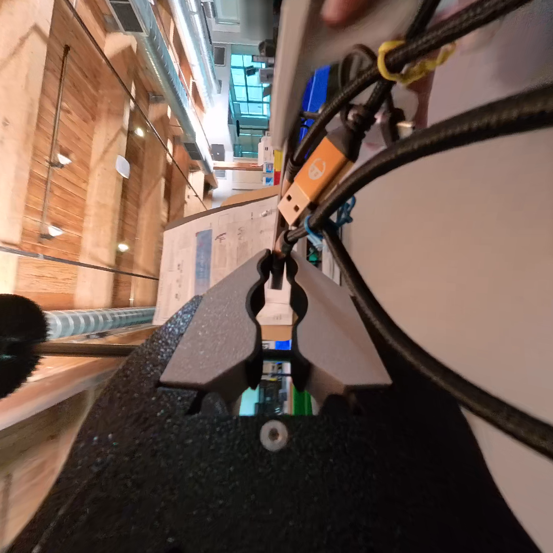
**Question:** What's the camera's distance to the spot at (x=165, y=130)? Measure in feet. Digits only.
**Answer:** 15.4

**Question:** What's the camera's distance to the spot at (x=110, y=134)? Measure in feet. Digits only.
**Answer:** 10.9

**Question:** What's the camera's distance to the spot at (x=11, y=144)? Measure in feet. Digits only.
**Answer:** 6.5

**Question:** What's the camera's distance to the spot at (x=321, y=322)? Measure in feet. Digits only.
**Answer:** 0.3

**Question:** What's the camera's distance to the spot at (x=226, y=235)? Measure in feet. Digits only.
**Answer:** 1.9

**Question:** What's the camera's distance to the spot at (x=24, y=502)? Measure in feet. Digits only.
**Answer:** 8.1

